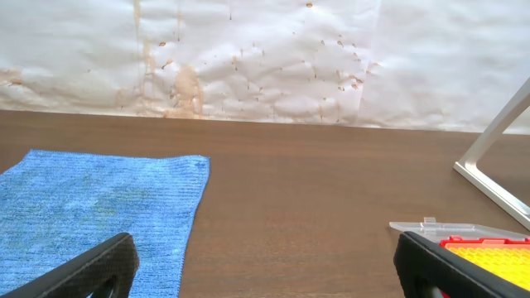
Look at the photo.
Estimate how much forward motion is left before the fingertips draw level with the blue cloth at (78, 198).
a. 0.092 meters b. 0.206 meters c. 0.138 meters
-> b.
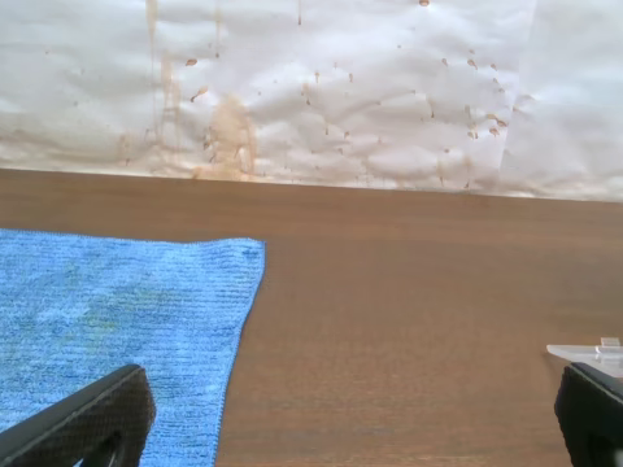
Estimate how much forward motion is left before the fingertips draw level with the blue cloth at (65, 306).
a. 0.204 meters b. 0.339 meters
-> a.
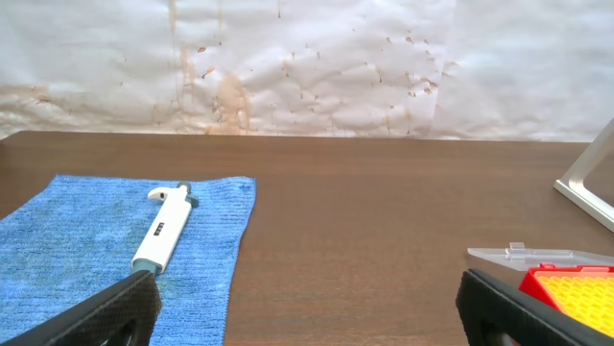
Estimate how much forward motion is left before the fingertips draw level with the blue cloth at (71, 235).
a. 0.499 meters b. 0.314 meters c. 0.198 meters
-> c.
